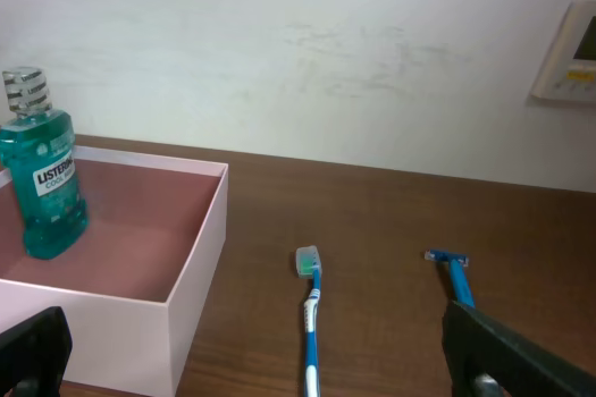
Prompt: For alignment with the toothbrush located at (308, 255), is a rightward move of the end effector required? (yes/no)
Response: Yes

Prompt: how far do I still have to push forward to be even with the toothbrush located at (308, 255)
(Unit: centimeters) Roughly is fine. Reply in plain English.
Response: The approach depth from the fingertips to the toothbrush located at (308, 255) is about 24cm.

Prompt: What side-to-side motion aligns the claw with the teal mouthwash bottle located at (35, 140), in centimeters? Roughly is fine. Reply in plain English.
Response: To line the gripper up with the teal mouthwash bottle located at (35, 140), it needs to move 18cm to the left.

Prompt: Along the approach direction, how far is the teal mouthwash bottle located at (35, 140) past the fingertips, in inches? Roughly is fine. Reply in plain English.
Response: The forward distance from the fingertips along the gripper's axis to the teal mouthwash bottle located at (35, 140) is 9in.

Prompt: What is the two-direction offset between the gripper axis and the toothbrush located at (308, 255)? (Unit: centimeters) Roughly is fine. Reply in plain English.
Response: Aligning the claw with the toothbrush located at (308, 255) in gripper coordinates takes 6cm to the right and 14cm down.

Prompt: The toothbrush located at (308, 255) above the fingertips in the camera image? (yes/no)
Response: Yes.

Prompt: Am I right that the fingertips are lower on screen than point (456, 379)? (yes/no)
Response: No.

